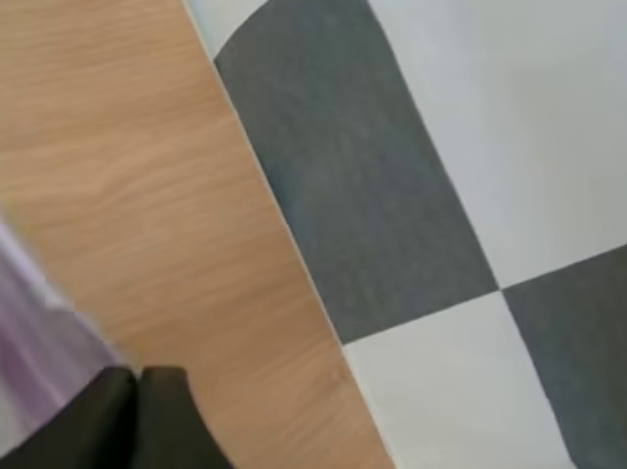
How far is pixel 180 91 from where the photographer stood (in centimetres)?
32.6

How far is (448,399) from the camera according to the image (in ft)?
0.994

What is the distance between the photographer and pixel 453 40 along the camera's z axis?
0.860ft

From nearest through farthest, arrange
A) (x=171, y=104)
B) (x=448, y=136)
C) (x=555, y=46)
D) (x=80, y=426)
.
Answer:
(x=80, y=426)
(x=555, y=46)
(x=448, y=136)
(x=171, y=104)

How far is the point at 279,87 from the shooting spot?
32.5 cm

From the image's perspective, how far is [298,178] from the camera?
1.089 ft

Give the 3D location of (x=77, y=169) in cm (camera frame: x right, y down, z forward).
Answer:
(-9.8, -2.7, 28.0)

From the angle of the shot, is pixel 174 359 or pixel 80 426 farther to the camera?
pixel 174 359

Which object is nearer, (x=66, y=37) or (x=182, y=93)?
(x=66, y=37)

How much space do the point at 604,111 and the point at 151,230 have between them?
174 millimetres

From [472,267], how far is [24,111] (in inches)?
7.47

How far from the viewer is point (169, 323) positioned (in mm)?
283

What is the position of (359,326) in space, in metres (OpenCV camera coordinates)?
(0.020, 0.042, 0.325)

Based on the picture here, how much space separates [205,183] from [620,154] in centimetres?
17.0

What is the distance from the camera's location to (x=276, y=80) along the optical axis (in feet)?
1.069

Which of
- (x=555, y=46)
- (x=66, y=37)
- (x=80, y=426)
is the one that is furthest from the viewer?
(x=66, y=37)

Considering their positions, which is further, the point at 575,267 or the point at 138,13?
the point at 138,13

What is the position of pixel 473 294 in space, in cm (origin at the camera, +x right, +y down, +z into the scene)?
(6.1, 2.3, 28.3)

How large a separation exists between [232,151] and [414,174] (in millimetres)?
90

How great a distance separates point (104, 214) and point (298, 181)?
0.311ft

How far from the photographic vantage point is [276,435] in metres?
0.296

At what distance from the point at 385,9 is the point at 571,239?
11.3cm

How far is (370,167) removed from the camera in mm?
305
